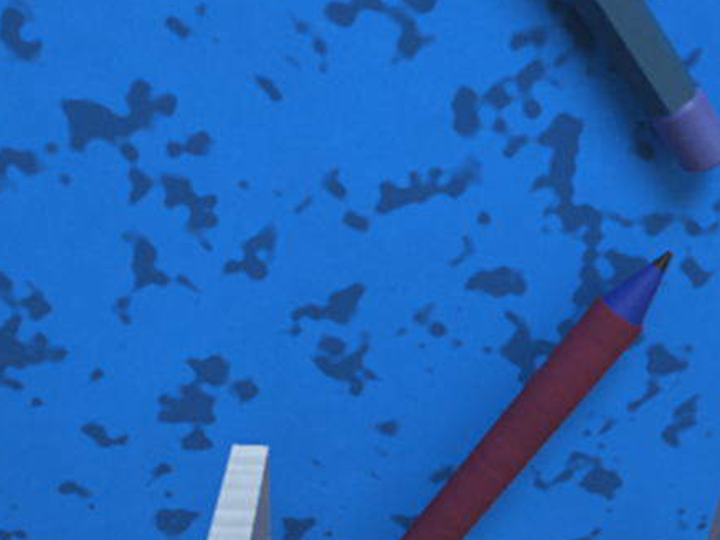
Check which of the spot at pixel (35, 25) and the spot at pixel (109, 365) is farther from the camera.
Answer: spot at pixel (109, 365)
Check which of the spot at pixel (33, 240) and the spot at pixel (383, 504) is farther from the camera.
Answer: spot at pixel (383, 504)
Check which of the spot at pixel (438, 152) and the spot at pixel (651, 464) is farther from the camera.
Answer: spot at pixel (651, 464)
Camera-to-pen seen at (527, 421) range? I need it in m. Digits only.
Answer: 0.140
distance the spot at pixel (383, 504) and the spot at pixel (661, 246)
I need it in m. Digits only.
Answer: 0.081
